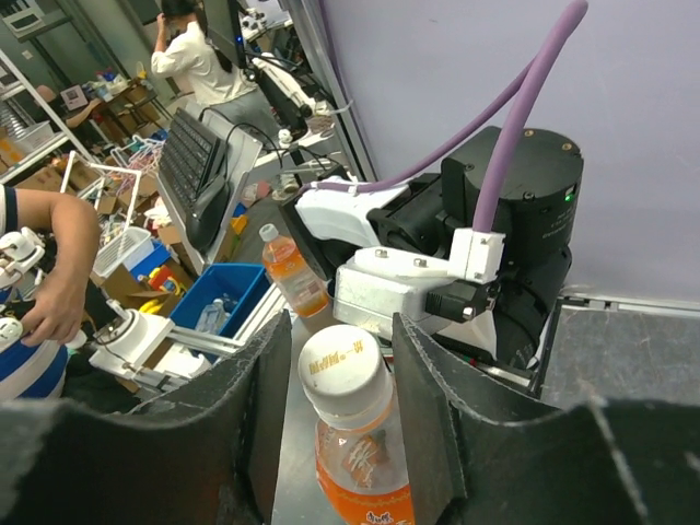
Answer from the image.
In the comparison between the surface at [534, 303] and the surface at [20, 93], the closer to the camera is the surface at [534, 303].
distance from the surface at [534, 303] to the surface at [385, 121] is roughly 49.9 cm
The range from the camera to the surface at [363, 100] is 66.4 cm.
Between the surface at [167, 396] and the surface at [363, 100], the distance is 64.9 cm.
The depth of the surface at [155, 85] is 483.4 cm.
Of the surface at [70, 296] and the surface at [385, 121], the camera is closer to the surface at [385, 121].
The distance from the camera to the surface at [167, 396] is 8.1 cm.
